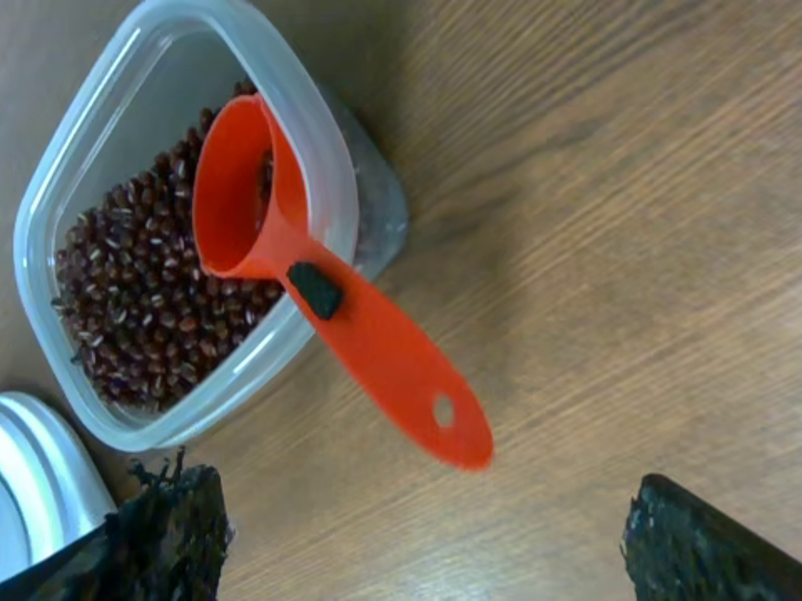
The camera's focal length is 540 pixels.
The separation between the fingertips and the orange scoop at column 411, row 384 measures 1.2 in.
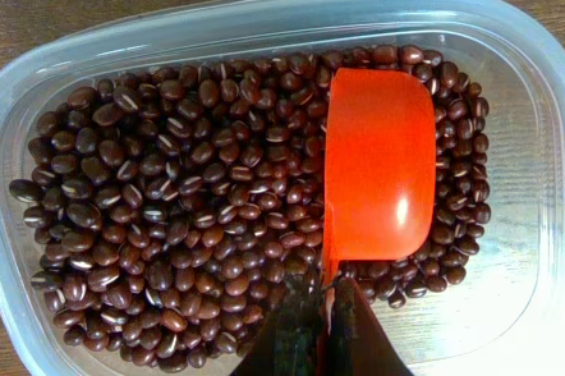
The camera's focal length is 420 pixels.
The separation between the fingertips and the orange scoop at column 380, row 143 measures 1.6 in.
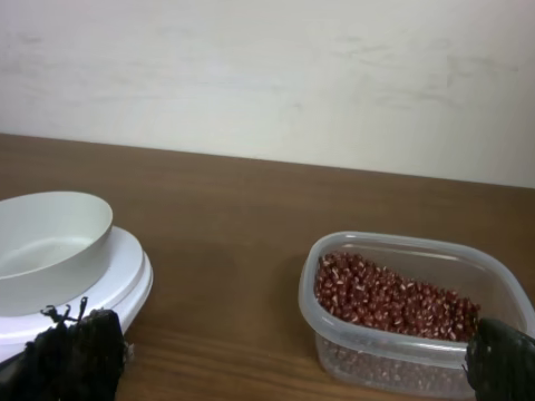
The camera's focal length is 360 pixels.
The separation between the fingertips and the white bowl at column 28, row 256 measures 12.8 in.
